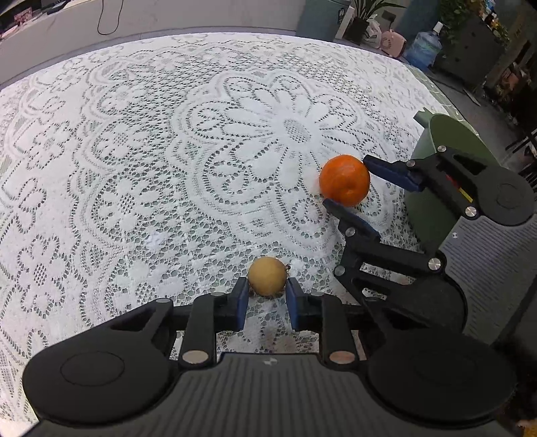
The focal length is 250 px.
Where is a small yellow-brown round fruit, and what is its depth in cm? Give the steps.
Position in the image: (268, 276)
Edge pixels: (261, 296), (272, 256)
Apparent size = sqrt((272 - 261)^2 + (296 - 256)^2) = 41 px
Real size ≈ 2.6 cm
Distance from the camera = focal length * real size / apparent size = 250 * 2.6 / 41 = 15.9 cm
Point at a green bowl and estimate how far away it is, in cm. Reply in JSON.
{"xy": [426, 215], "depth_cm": 18.9}
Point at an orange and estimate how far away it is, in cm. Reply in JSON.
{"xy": [345, 179], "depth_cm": 18.4}
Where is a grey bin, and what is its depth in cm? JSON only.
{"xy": [324, 15], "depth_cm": 107.6}
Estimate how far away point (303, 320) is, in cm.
10.0
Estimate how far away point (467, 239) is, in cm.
10.3
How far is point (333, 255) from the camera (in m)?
0.196
